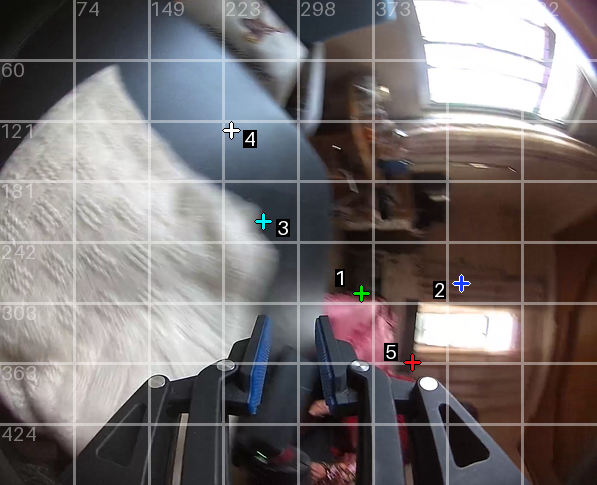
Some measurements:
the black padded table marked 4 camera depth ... 12.3 in.
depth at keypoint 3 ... 15.5 in.
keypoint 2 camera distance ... 90.7 in.
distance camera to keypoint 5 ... 92.2 in.
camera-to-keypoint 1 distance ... 107.3 in.
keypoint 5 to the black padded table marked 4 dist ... 115.7 in.
